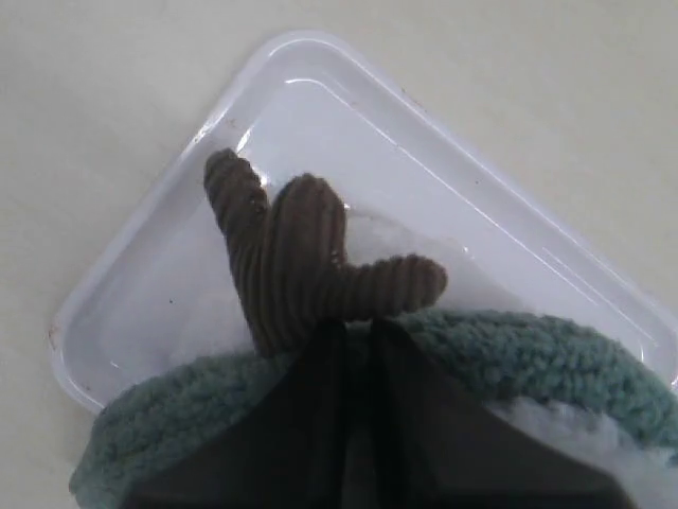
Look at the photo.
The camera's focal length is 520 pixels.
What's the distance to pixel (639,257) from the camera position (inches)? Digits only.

10.7

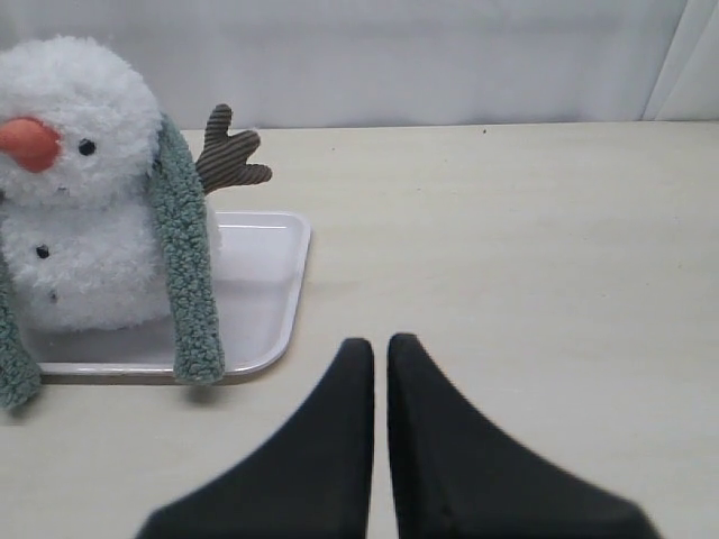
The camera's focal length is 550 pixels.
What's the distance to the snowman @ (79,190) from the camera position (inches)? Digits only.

12.1

